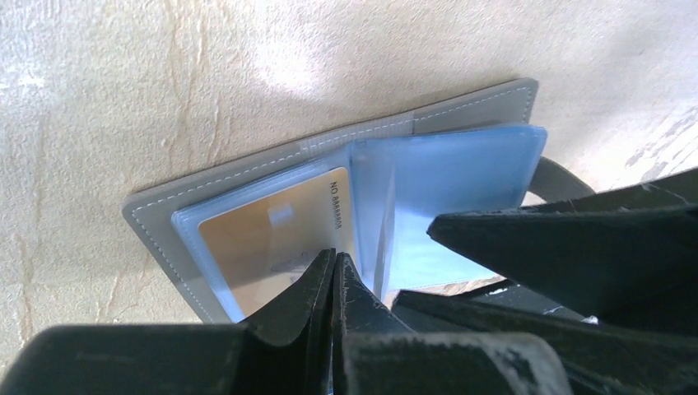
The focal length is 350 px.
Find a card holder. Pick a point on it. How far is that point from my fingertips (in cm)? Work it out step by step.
Where the fingertips would meet: pixel (335, 258), depth: about 14.8 cm
Card holder: pixel (427, 176), depth: about 14.0 cm
Ahead = object depth - fingertip depth = 14.0 - 14.8 = -0.8 cm
Right of the fingertips: about 3.7 cm
Down from the fingertips: about -3.4 cm
Distance = sqrt(ahead^2 + right^2 + down^2) = sqrt((-0.8)^2 + 3.7^2 + (-3.4)^2) = 5.1 cm
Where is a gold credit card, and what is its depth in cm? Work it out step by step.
Pixel: (265, 239)
Edge pixels: (220, 271), (350, 202)
Apparent size = sqrt((350 - 220)^2 + (271 - 202)^2) = 147 px
Physical size: about 5.5 cm
Depth = focal length * physical size / apparent size = 350 * 5.5 / 147 = 13.1 cm
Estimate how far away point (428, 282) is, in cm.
18.5
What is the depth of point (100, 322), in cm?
13.7
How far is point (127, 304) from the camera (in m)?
0.14
